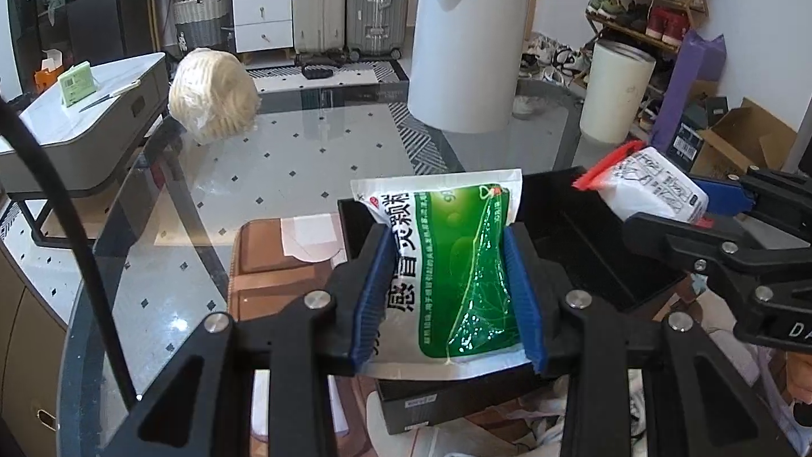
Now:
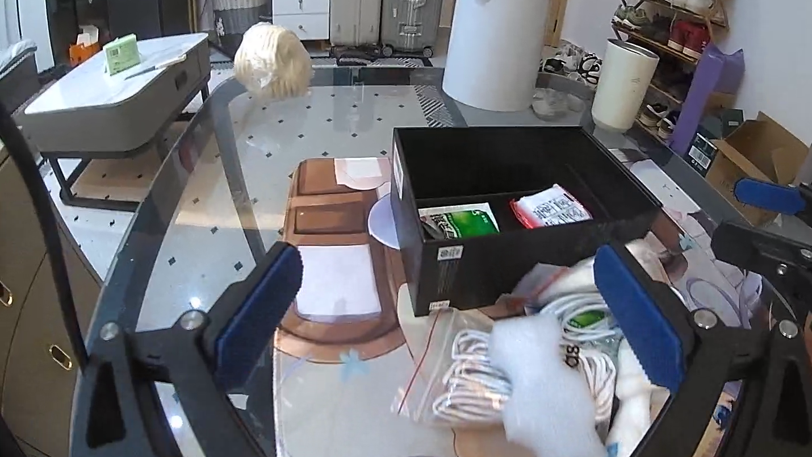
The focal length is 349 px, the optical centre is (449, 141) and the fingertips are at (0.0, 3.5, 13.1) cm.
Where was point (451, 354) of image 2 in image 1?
out of view
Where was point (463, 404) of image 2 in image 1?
out of view
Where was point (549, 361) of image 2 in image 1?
out of view
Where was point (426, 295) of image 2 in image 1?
[398, 422]
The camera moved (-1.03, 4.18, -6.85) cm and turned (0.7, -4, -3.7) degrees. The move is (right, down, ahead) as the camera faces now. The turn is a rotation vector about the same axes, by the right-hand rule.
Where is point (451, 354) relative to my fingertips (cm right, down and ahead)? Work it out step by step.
Same point in image 1: out of view, so can't triangulate
Estimated depth ≈ 17.0 cm
Right of the camera ≈ 0.1 cm
Down from the camera ≈ 11.9 cm
From the fingertips = (right, down, depth) - fingertips = (0.1, 11.9, 17.0) - (0.0, 3.5, 13.1) = (0.1, 8.4, 3.9) cm
Between the fingers? no
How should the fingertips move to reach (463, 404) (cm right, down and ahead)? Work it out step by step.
Same point in image 1: out of view, so can't triangulate
Estimated depth ≈ 13.9 cm
Right of the camera ≈ 0.7 cm
Down from the camera ≈ 13.2 cm
From the fingertips = (right, down, depth) - fingertips = (0.7, 13.2, 13.9) - (0.0, 3.5, 13.1) = (0.7, 9.7, 0.8) cm
Between the fingers? no
